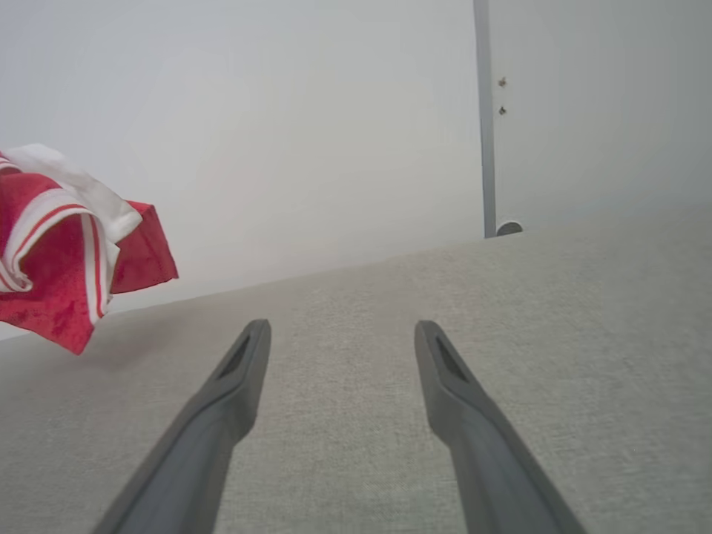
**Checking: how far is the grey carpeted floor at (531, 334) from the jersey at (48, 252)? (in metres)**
Approx. 0.333 m

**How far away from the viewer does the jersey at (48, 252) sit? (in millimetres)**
Approx. 245 mm

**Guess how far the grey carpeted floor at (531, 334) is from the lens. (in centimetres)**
Approx. 23.8 cm

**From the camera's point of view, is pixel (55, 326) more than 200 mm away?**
Yes

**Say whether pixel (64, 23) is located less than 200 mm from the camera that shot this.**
No

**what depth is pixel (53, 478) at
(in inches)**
Approx. 8.5 in

